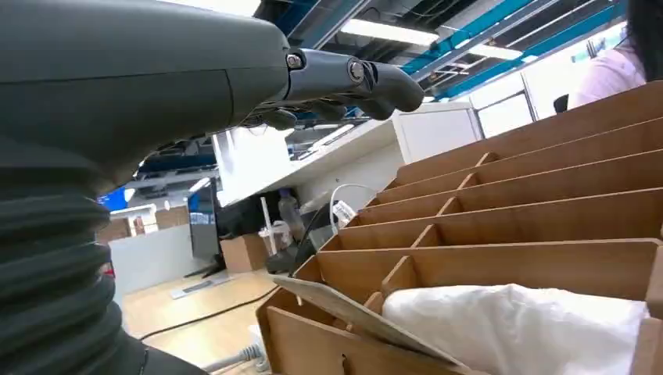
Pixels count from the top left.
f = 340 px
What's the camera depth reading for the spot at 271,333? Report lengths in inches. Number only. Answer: 8.5
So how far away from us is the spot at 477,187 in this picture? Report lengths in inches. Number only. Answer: 7.2
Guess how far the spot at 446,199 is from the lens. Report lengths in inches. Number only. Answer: 7.9
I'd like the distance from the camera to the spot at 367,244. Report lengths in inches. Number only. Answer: 9.2
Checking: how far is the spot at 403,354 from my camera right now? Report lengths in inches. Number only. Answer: 4.5
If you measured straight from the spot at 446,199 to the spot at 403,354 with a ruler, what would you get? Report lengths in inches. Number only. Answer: 4.3
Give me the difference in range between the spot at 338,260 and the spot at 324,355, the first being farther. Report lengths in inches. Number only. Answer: 2.5
